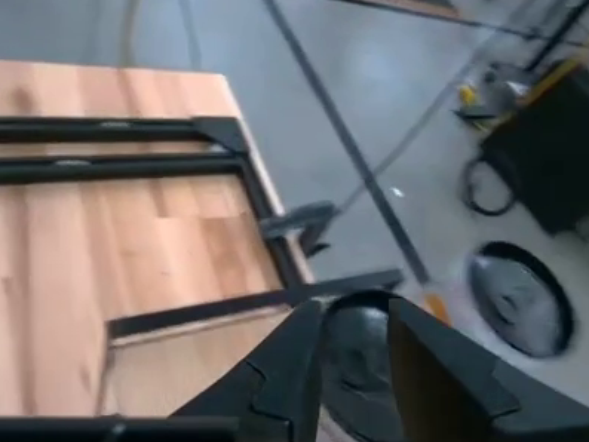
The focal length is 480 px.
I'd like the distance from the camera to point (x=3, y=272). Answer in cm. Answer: Roughly 42.4 centimetres.
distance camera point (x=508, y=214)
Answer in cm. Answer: Roughly 219.5 centimetres.
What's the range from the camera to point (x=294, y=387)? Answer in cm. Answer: Roughly 6.6 centimetres.
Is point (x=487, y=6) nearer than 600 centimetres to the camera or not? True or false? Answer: True.
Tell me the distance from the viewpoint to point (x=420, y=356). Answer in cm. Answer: Roughly 8.4 centimetres.
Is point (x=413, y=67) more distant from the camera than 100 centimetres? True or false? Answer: True.
